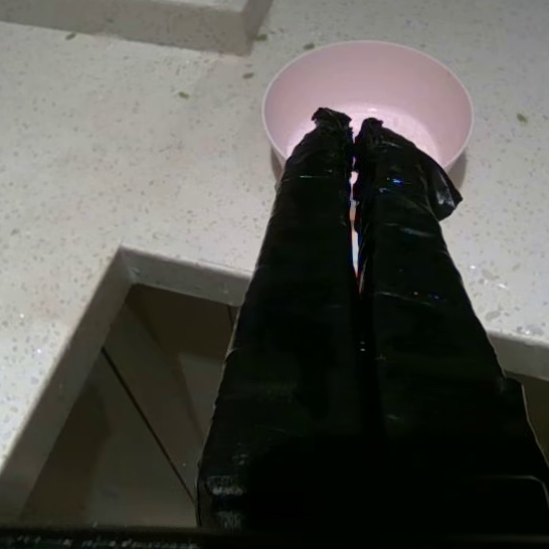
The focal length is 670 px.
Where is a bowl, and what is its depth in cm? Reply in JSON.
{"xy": [384, 76], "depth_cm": 43.4}
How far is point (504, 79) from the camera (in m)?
0.47
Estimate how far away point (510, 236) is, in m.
0.39
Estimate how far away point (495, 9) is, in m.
0.52
